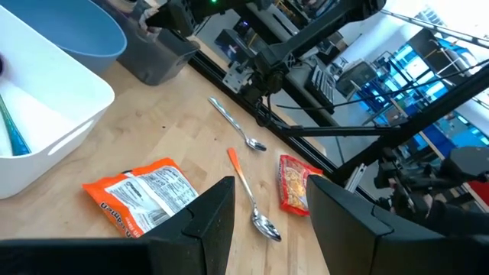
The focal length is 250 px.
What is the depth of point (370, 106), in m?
4.538
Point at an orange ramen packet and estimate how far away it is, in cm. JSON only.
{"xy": [140, 197], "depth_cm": 28.0}
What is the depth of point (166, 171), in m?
0.332
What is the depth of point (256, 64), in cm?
62.7
